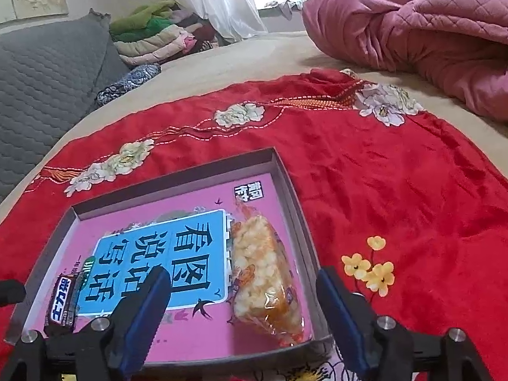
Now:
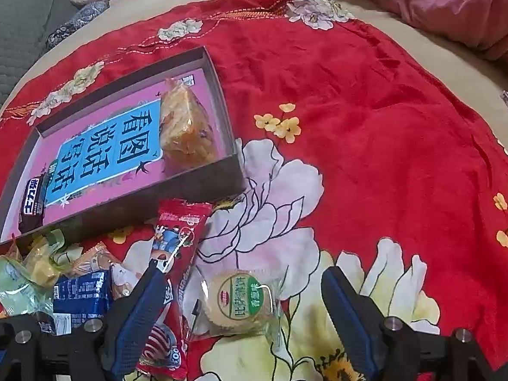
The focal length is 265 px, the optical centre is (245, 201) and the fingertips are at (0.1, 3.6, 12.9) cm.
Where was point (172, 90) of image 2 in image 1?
[247, 222]
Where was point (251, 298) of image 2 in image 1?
out of view
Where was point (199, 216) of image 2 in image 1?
out of view
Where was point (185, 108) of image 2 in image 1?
[270, 262]
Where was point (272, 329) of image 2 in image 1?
out of view
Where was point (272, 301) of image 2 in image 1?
out of view
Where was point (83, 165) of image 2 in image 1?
[125, 279]
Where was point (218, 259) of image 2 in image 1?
out of view
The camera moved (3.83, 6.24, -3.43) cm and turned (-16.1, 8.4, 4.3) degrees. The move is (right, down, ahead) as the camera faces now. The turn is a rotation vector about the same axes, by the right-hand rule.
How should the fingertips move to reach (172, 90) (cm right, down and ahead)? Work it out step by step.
In image 1: (247, 222)
Lens distortion: too large to triangulate
Depth ≈ 21.1 cm
Right of the camera ≈ -6.4 cm
Down from the camera ≈ -9.7 cm
From the fingertips = (right, down, depth) − fingertips = (-6.4, -9.7, 21.1) − (0.1, 3.6, 12.9) = (-6.5, -13.3, 8.2) cm
Between the fingers? no
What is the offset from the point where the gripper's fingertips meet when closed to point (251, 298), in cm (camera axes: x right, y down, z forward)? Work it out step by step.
In image 1: out of view, so can't triangulate
Depth ≈ 13.2 cm
Right of the camera ≈ 0.3 cm
Down from the camera ≈ 5.1 cm
From the fingertips = (right, down, depth) − fingertips = (0.3, 5.1, 13.2) − (0.1, 3.6, 12.9) = (0.2, 1.5, 0.3) cm
Between the fingers? maybe
